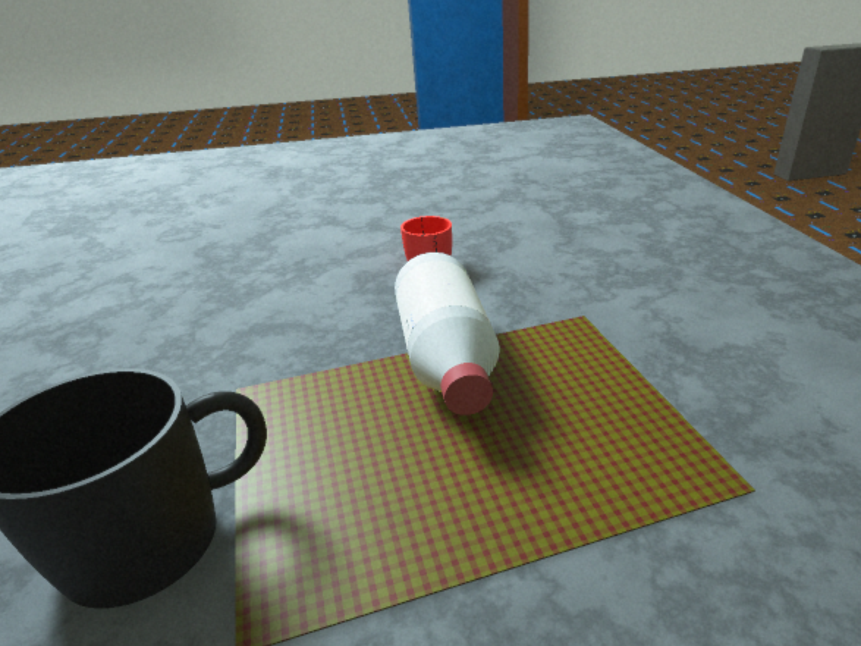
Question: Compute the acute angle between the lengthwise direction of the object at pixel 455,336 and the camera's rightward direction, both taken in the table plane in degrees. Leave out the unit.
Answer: 81

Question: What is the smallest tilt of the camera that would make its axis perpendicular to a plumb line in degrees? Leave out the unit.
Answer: 31

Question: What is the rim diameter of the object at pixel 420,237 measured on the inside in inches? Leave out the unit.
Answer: 1.7

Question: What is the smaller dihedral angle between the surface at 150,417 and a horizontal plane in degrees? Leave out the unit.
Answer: 88

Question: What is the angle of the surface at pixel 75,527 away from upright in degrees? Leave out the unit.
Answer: 1

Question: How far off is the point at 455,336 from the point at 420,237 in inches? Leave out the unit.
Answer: 7.8

